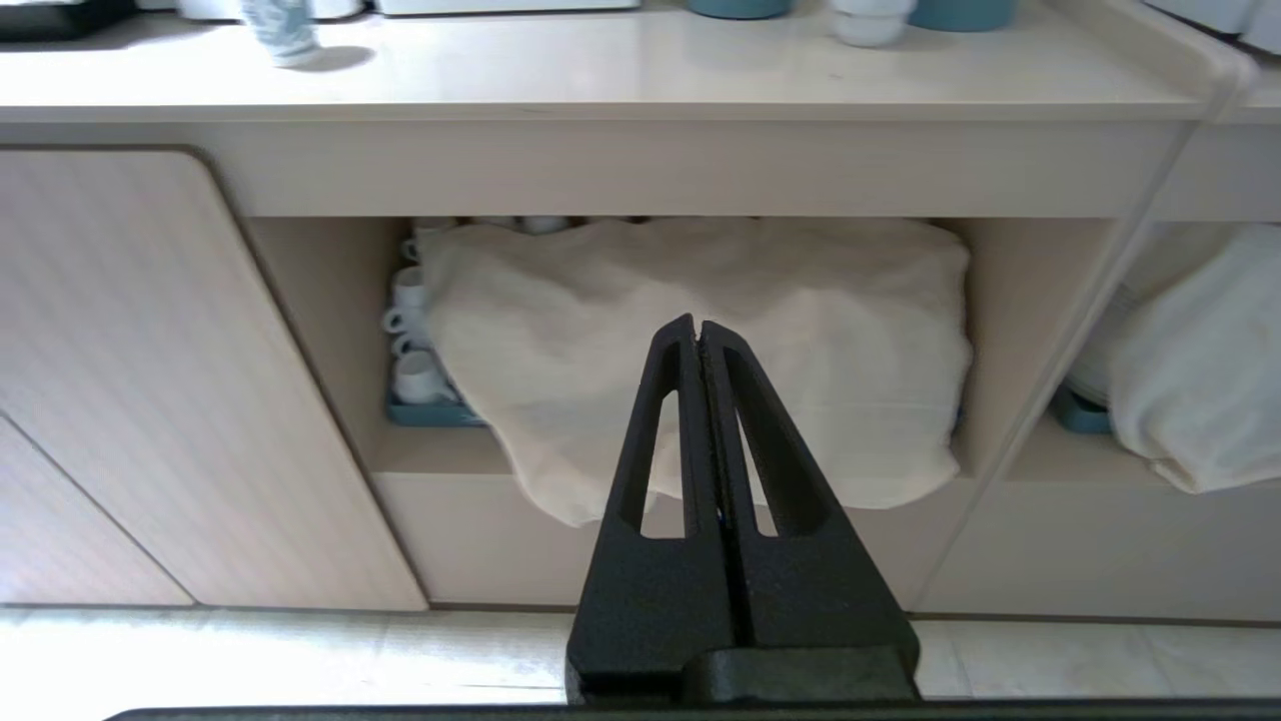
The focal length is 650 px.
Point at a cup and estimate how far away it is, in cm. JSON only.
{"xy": [420, 384], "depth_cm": 89.8}
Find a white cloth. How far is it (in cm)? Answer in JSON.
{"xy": [1194, 358], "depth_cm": 79.5}
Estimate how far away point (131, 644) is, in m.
1.118
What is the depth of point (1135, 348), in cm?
80.1
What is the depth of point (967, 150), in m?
0.536
